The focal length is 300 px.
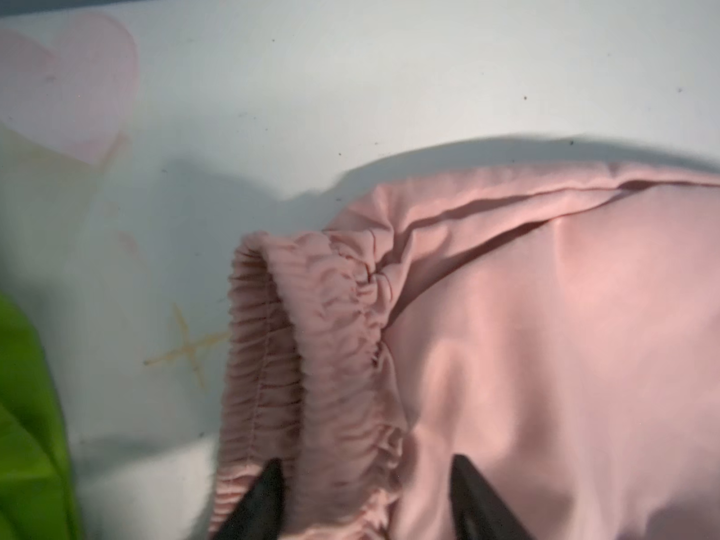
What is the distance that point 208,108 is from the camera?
120 mm

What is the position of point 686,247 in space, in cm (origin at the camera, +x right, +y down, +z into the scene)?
(15.4, -1.0, 14.0)

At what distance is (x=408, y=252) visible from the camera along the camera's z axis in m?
0.115

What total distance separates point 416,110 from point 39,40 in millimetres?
136

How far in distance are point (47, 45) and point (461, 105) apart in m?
0.154

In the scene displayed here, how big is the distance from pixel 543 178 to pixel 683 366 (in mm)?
114

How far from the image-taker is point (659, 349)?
139 millimetres

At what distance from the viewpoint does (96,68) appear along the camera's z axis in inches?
4.56

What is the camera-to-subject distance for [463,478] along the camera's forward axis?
7.7 cm

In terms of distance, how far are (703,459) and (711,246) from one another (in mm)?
97

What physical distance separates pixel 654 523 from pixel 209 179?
0.243 metres

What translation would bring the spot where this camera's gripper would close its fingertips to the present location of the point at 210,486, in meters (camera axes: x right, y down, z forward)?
(-0.057, 0.018, 0.019)

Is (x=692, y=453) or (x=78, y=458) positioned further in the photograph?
(x=692, y=453)

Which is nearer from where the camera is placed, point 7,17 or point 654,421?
point 7,17

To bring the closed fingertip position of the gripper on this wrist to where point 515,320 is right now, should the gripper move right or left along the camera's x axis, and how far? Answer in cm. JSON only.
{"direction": "right", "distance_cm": 6.4}

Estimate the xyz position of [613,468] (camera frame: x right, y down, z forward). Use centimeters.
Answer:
(11.8, 8.6, 13.2)

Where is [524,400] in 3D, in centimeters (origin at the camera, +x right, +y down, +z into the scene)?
(7.0, 5.2, 12.3)

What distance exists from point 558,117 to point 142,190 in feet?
0.574

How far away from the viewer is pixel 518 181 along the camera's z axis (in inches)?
4.89

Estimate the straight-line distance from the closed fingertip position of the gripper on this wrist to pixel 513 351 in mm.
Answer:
76

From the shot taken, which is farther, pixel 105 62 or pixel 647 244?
pixel 647 244

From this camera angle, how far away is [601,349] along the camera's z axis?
0.442 feet

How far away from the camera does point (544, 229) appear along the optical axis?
0.126 meters

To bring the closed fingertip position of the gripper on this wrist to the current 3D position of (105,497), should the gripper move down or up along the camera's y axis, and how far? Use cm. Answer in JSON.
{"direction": "down", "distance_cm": 1.8}

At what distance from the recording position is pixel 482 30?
0.138 metres
